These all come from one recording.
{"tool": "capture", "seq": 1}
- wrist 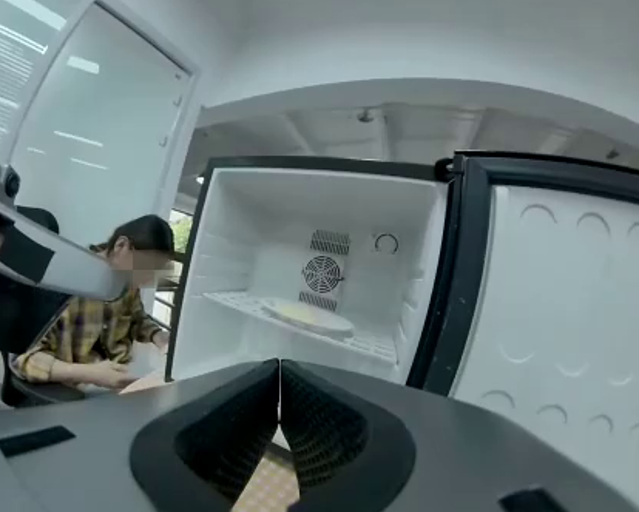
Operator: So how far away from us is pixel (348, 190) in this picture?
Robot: 0.355m
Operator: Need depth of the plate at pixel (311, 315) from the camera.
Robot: 0.403m
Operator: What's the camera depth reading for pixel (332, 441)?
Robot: 0.068m
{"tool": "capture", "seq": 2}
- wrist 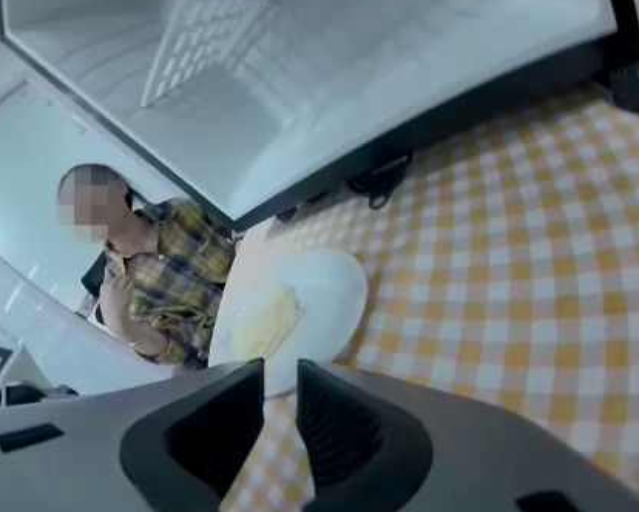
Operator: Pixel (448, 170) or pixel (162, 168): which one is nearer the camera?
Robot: pixel (448, 170)
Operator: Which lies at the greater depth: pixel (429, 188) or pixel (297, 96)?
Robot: pixel (297, 96)
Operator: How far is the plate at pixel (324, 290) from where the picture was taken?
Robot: 0.186m
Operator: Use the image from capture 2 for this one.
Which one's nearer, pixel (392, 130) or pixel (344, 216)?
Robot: pixel (392, 130)
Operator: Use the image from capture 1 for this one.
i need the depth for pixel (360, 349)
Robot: 0.331m
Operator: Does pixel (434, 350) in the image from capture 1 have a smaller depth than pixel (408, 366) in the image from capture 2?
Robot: no
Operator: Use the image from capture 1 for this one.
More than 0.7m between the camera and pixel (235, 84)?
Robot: yes
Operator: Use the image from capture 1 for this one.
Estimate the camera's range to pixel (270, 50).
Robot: 1.433m
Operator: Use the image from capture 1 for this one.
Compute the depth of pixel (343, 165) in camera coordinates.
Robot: 0.315m
